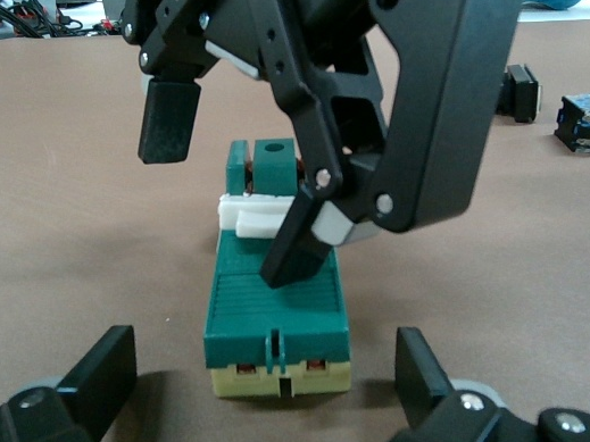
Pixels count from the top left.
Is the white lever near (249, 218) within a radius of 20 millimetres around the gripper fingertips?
No

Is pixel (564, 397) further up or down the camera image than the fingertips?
Down

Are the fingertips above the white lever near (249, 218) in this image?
No

